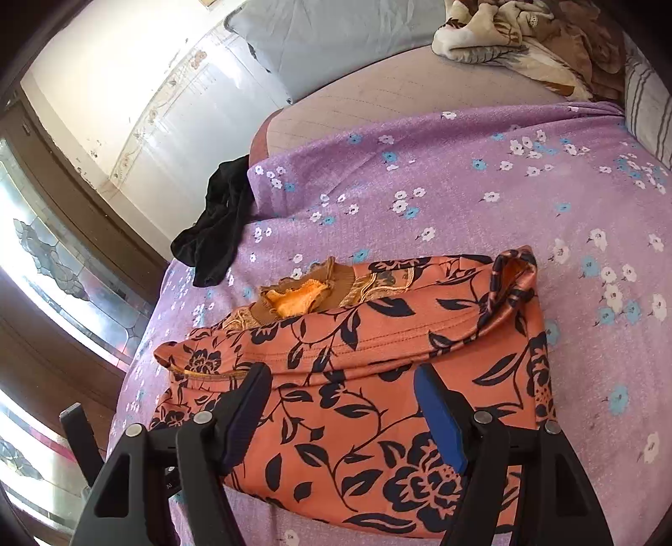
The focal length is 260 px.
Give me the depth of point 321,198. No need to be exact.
49 centimetres
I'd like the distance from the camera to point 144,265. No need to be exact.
98 centimetres
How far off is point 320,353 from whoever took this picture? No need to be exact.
21 centimetres
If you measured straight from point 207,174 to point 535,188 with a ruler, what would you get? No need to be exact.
99 centimetres
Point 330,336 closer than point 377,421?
No
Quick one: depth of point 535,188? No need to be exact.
23 centimetres
